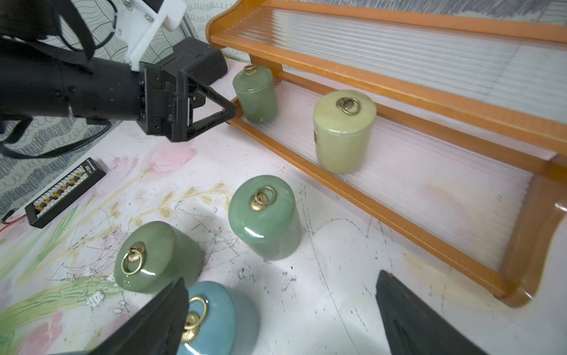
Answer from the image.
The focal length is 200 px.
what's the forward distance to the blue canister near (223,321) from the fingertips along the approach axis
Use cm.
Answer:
4.0 centimetres ahead.
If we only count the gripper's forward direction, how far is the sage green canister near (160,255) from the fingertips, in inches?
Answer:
Approximately 3.9 inches.
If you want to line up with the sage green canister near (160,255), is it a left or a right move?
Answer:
It's left for the sage green canister near (160,255).
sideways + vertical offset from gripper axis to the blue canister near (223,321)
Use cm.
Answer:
The in-plane displacement from the gripper axis to the blue canister near (223,321) amounts to 5.2 centimetres to the left and 9.9 centimetres down.
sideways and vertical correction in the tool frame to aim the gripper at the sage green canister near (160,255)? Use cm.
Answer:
Move 13.7 centimetres to the left and 8.9 centimetres down.
